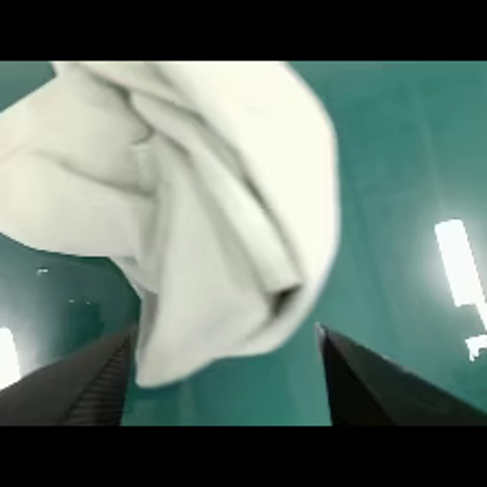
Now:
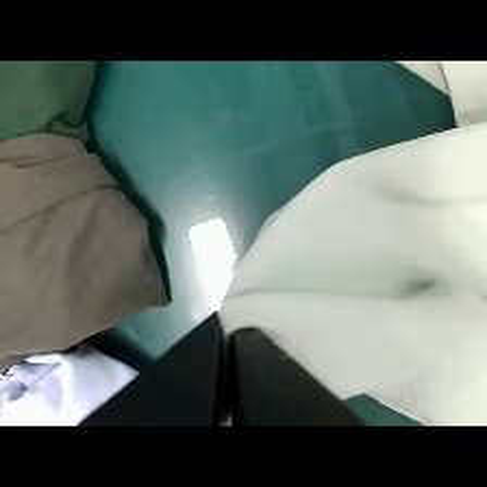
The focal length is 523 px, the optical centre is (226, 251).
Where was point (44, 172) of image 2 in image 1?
out of view
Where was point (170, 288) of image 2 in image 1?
out of view
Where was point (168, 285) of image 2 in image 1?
out of view
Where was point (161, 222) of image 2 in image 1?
out of view
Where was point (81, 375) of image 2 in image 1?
out of view
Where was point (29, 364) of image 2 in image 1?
out of view
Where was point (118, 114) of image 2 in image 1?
out of view
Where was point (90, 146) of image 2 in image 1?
out of view
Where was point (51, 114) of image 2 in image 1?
out of view
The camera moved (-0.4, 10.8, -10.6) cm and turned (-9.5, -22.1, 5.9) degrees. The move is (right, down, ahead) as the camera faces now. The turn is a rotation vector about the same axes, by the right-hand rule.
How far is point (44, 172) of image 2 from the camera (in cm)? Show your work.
Same point in image 1: out of view, so can't triangulate
Depth by eye ~ 39.1 cm
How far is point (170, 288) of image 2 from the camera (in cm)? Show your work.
Same point in image 1: out of view, so can't triangulate
Depth by eye ~ 45.4 cm
